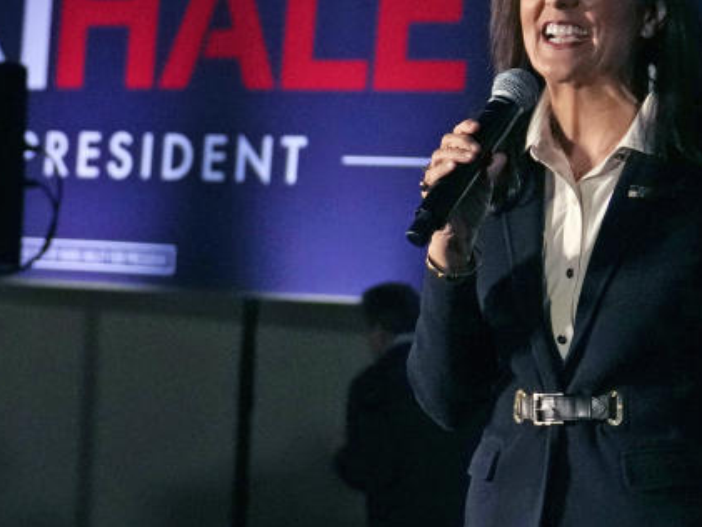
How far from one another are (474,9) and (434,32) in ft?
0.48

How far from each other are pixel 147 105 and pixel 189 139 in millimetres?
219

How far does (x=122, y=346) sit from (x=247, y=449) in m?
2.42

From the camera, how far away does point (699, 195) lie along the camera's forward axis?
1.69 m

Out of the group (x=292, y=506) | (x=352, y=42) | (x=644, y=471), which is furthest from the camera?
(x=292, y=506)

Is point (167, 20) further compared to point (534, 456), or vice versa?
point (167, 20)

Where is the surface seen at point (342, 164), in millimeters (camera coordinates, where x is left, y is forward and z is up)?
(26, 5803, 312)

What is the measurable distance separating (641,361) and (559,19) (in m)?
0.33

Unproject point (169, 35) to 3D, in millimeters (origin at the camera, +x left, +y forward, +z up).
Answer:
(607, 6184, 759)

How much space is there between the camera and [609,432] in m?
1.63

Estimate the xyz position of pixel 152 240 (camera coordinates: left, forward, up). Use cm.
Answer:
(65, 601, 7)

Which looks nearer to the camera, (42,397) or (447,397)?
(447,397)

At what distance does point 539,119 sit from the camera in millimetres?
1794

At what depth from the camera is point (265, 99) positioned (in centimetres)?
600

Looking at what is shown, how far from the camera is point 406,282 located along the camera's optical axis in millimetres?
5684

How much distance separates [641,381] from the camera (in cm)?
165

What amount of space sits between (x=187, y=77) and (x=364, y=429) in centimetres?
179

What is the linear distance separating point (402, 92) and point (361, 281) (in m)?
0.60

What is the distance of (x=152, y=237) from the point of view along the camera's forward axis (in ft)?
19.7

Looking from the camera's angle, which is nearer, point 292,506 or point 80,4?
point 80,4

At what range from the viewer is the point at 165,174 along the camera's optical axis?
6.05m

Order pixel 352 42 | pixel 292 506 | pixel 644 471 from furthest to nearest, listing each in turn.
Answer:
pixel 292 506, pixel 352 42, pixel 644 471

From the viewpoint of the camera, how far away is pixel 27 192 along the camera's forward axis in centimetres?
631
